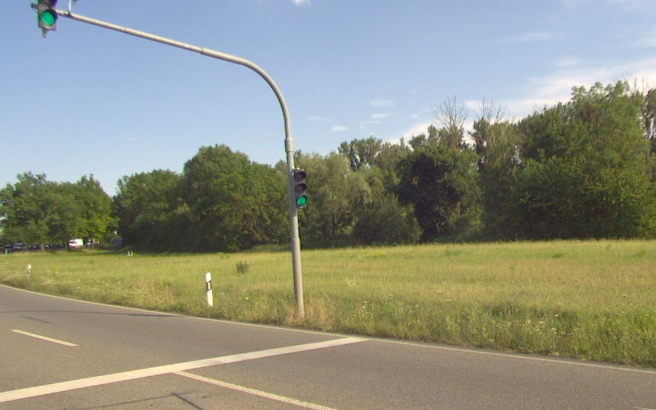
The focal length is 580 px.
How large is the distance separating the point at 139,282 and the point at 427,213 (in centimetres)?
4960

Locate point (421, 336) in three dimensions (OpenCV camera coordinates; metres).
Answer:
(1.60, 2.19, 9.70)

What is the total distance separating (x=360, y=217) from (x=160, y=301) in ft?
175

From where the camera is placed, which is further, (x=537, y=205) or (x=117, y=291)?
(x=537, y=205)

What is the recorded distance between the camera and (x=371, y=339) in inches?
392

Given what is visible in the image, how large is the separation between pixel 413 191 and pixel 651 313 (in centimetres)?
6120

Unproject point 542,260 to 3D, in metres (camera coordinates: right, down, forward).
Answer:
(7.03, 1.75, 18.36)

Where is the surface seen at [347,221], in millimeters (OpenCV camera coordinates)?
(2689, 2091, 76569)

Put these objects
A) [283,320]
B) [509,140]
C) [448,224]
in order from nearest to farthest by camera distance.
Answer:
[283,320], [509,140], [448,224]

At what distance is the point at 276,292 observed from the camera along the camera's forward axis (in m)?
15.6

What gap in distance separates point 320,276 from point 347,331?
7.48 m

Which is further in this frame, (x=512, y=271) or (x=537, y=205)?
(x=537, y=205)

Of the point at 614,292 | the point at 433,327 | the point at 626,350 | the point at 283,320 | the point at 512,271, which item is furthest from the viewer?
the point at 512,271

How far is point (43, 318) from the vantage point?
14925 mm

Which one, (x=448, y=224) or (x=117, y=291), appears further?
(x=448, y=224)

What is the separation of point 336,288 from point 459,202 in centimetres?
5763

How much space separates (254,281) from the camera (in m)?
18.5

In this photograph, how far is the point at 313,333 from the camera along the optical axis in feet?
35.8

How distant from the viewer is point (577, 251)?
20174 millimetres

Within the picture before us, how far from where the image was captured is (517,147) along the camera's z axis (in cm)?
5907

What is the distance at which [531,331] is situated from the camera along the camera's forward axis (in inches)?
334

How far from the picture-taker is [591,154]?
157ft

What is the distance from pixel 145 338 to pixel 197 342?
105cm
